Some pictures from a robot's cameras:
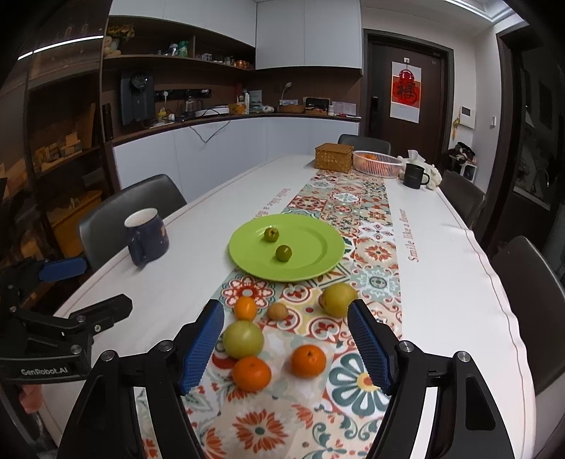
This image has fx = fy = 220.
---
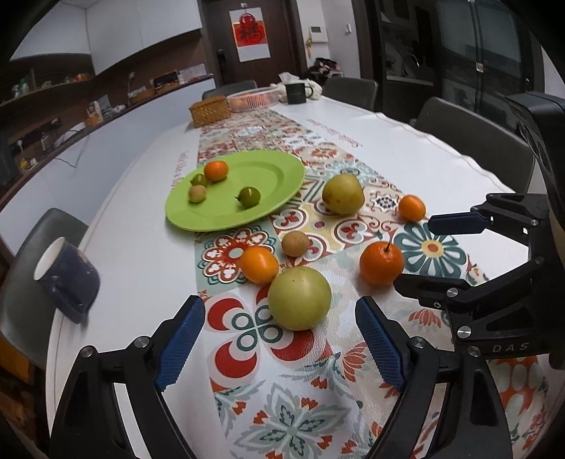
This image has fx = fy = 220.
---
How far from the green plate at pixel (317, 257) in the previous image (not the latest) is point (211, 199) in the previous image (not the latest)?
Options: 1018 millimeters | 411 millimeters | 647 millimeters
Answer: 411 millimeters
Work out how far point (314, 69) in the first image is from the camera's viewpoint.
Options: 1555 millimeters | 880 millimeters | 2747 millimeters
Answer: 1555 millimeters
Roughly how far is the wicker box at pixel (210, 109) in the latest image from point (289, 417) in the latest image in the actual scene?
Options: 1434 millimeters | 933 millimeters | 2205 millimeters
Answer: 933 millimeters
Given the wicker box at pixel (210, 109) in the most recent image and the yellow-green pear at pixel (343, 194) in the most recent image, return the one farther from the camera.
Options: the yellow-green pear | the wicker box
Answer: the wicker box
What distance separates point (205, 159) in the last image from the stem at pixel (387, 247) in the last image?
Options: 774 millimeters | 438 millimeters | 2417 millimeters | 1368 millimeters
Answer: 438 millimeters
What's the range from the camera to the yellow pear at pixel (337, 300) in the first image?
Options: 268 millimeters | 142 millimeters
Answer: 268 millimeters
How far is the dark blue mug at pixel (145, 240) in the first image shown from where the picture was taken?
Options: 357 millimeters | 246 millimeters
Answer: 357 millimeters
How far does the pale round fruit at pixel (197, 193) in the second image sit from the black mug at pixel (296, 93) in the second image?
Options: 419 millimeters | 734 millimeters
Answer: 734 millimeters
